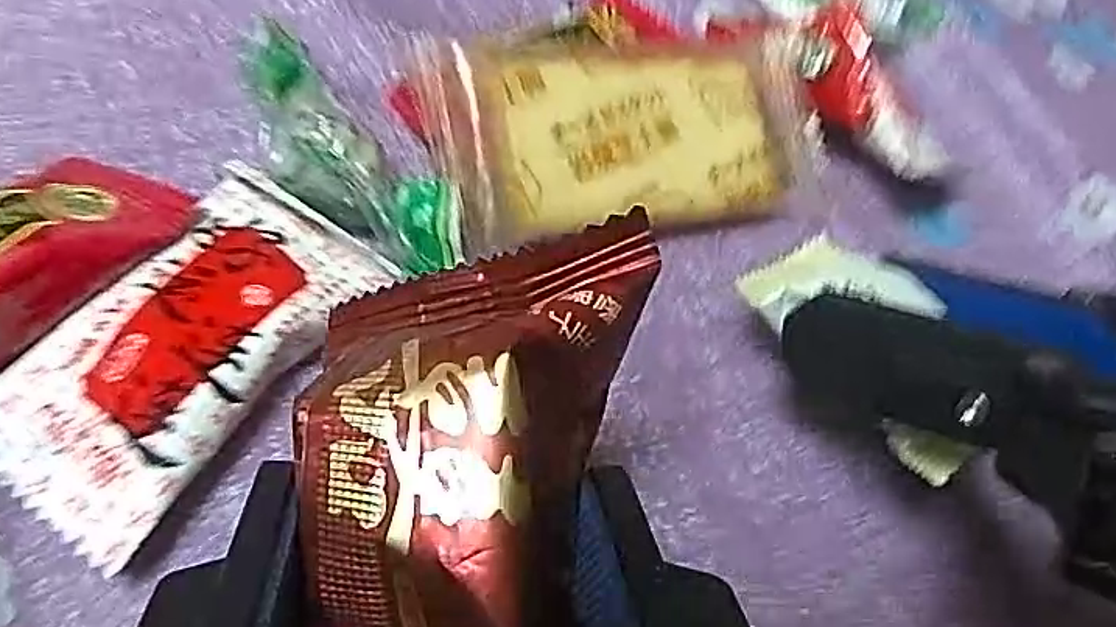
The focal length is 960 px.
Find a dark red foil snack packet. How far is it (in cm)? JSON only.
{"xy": [452, 495], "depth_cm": 9.7}
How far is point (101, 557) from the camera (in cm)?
12.9
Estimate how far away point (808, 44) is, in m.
0.208
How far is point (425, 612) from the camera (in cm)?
9.6
